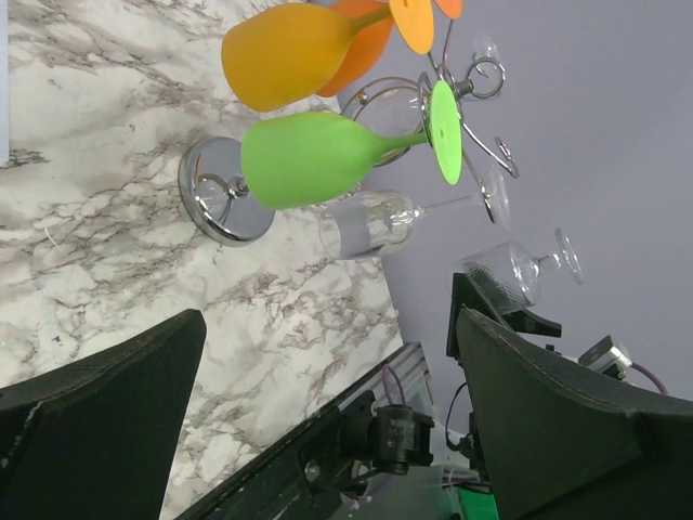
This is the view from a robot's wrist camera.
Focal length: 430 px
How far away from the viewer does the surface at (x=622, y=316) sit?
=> around 68.6 centimeters
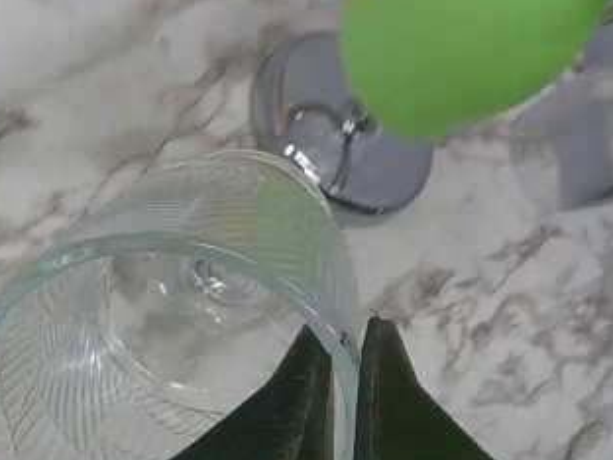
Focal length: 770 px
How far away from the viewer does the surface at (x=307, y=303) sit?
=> around 13.0 centimeters
